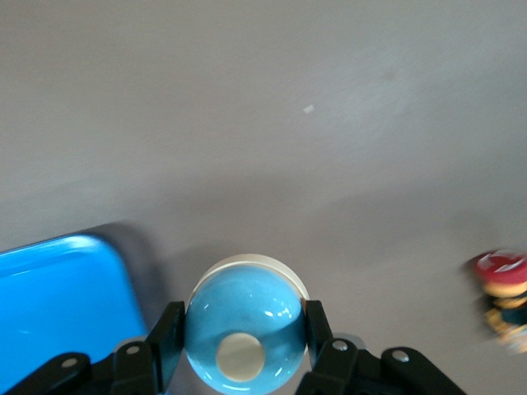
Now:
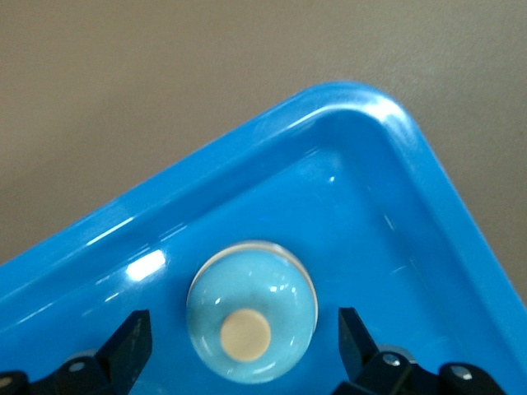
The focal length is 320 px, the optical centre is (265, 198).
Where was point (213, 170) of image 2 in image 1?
[11, 264]
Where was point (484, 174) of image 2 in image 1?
[183, 288]
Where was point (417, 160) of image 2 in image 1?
[116, 286]
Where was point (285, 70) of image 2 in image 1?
[84, 201]
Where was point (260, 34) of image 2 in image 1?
[74, 176]
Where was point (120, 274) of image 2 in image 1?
out of view
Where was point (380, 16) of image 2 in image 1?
[145, 185]
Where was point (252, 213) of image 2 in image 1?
[50, 276]
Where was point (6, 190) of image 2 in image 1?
out of view
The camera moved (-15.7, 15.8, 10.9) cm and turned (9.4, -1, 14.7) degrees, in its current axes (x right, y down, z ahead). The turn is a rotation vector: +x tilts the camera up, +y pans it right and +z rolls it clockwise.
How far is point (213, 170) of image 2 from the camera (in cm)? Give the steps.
Match in image 1: (11, 264)
Lens distortion: small
With the camera's turn undone = (11, 264) rotated by (-9.4, 1, -14.7) degrees = (37, 386)
Shift in y = 386 − 170 = 216 px
Pixels from centre = 386 − 198 = 188 px
Depth = (focal length × move down − pixels from centre × move ahead) ÷ shift = (320 × 15.8 − 188 × 10.9) ÷ 216 = (5056 − 2049.2) ÷ 216 = 3006.8 ÷ 216 = 13.9 cm
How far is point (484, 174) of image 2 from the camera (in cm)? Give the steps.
Match in image 1: (183, 288)
Lens distortion: small
With the camera's turn undone = (183, 288) rotated by (-9.4, 1, -14.7) degrees = (218, 366)
Shift in x = 218 − 484 = -266 px
Pixels from centre = 218 − 265 = -47 px
Depth = (focal length × move right − pixels from centre × move ahead) ÷ shift = (320 × (-15.7) − (-47) × 10.9) ÷ (-266) = (-5024 − (-512.3)) ÷ (-266) = -4511.7 ÷ (-266) = 17.0 cm
